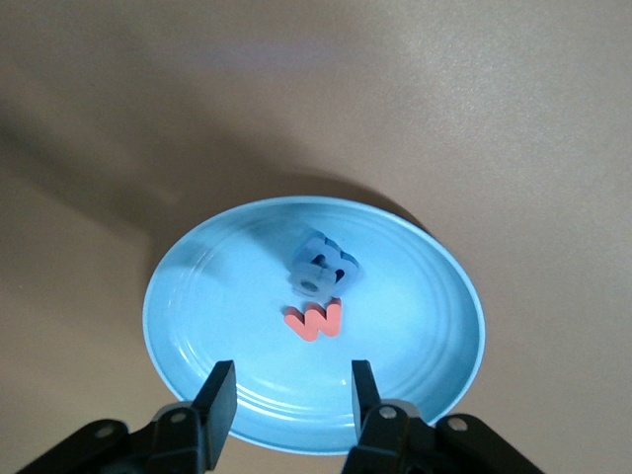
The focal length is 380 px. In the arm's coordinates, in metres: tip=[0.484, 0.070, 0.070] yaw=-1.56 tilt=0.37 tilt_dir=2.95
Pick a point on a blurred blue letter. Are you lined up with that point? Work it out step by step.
Blurred blue letter: at (322, 265)
Going straight down, the gripper lands at: (306, 289)
Gap right in the picture ~ 0.009 m
Gap up in the picture ~ 0.018 m
Picture right, in the arm's axes = (cos(yaw), sin(yaw)) = (cos(-1.56), sin(-1.56)) = (0.011, -1.000)
Picture up, in the arm's axes = (-sin(yaw), cos(yaw)) = (1.000, 0.011)
Move = gap right * picture right + gap up * picture up = 0.009 * (0.011, -1.000) + 0.018 * (1.000, 0.011) = (0.018, -0.009) m
Target = tip + move = (0.484, 0.070) + (0.018, -0.009) = (0.502, 0.061) m
Length of the move = sqrt(0.018**2 + (-0.009)**2) = 0.02012 m
Lined up (within 0.02 m)? 0.02012 >= 0.02, so no
